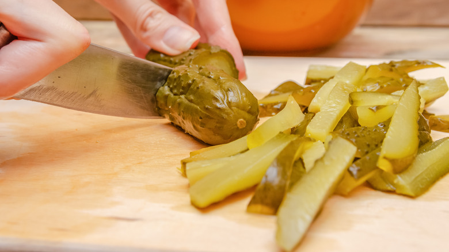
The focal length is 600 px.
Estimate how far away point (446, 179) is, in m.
0.238
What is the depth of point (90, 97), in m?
0.270
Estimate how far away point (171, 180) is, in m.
0.241
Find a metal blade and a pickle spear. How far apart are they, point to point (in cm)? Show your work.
Metal blade: at (102, 84), depth ~ 27.2 cm
Pickle spear: at (238, 172), depth ~ 22.5 cm
Offset across the image ~ 7.1 cm
Depth offset = 27.2 - 22.5 = 4.7 cm
Total distance = sqrt(offset across the image**2 + depth offset**2) = sqrt(7.1**2 + 4.7**2) = 8.5 cm
